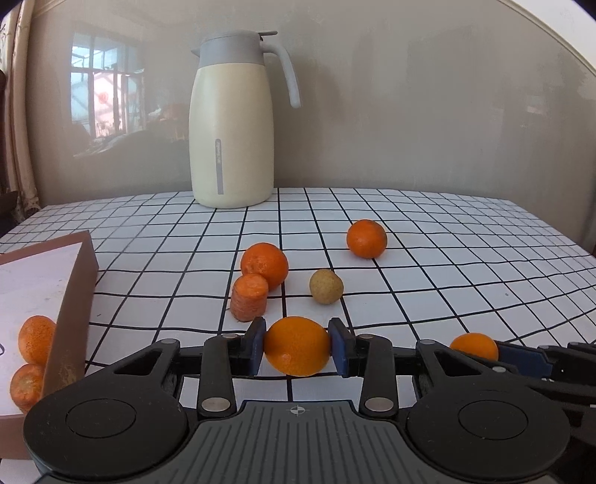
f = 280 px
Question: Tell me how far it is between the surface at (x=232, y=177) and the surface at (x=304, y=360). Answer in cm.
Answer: 30.6 cm

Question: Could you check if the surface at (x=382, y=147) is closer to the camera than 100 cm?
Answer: Yes

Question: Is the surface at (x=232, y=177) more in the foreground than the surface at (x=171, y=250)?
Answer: No

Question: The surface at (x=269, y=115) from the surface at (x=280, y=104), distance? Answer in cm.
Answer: 10.1 cm

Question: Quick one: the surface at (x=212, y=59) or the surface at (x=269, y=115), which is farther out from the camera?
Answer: The surface at (x=269, y=115)

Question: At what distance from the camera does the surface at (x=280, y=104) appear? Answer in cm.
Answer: 44.5 cm

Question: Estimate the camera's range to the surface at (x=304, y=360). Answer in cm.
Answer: 12.5 cm

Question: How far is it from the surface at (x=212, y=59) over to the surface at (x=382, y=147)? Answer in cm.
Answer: 34.9 cm

